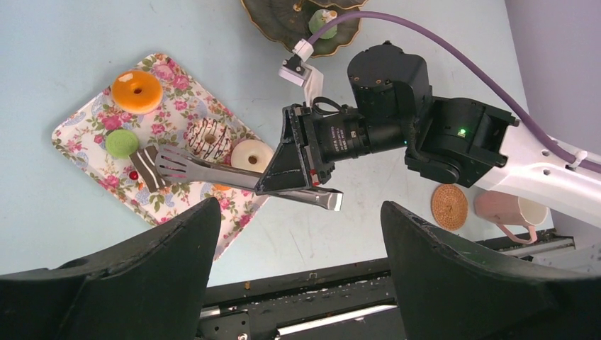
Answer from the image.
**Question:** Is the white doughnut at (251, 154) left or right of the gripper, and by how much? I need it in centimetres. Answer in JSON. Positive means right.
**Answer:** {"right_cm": -8.0}

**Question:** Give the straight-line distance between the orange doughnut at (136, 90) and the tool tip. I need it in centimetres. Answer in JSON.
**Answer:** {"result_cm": 41.6}

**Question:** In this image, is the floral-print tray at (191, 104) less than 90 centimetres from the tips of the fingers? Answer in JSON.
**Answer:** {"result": true}

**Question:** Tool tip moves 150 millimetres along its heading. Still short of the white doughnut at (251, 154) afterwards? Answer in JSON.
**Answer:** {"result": true}

